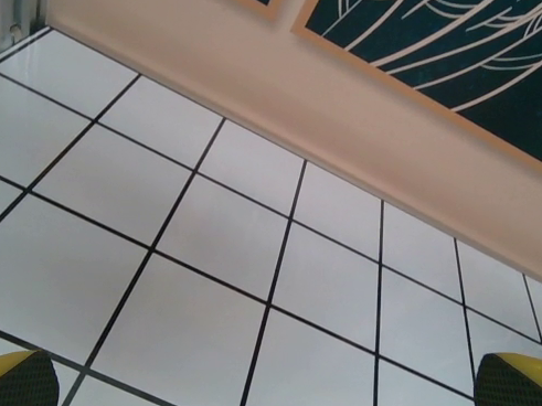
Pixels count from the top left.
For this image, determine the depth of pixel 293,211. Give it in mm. 424 mm
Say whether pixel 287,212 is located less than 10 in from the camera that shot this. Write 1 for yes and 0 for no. 0
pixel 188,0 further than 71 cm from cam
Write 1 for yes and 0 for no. 0
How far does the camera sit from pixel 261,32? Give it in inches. 17.5 in
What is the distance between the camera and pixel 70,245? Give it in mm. 300 mm
